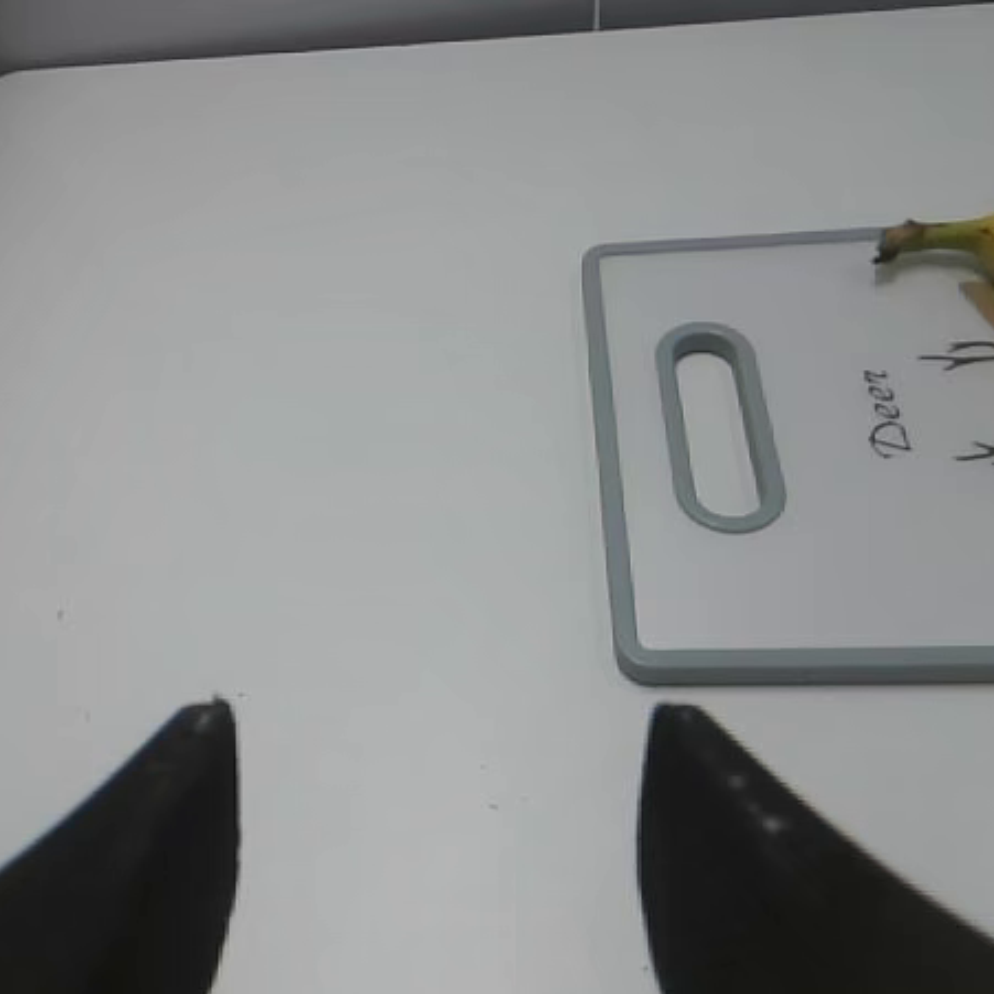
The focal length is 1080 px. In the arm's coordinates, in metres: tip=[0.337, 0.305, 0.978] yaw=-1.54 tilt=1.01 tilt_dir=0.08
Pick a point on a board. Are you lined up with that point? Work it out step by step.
Board: at (640, 574)
Spot straight below the gripper: below the image
Offset right in the image ≈ 0.062 m
Offset up in the image ≈ 0.172 m
Image right, in the arm's axes = (cos(yaw), sin(yaw)) = (cos(-1.54), sin(-1.54)) = (0.031, -1.000)
Image up, in the arm's axes = (-sin(yaw), cos(yaw)) = (1.000, 0.031)
Move = offset right × image right + offset up × image up = 0.062 × (0.031, -1.000) + 0.172 × (1.000, 0.031) = (0.174, -0.057) m
Target = tip + move = (0.337, 0.305) + (0.174, -0.057) = (0.511, 0.248) m
Length of the move = √(0.174² + (-0.057)²) = 0.183 m
Lined up (within 0.02 m)? 0.183 ≥ 0.02, so no
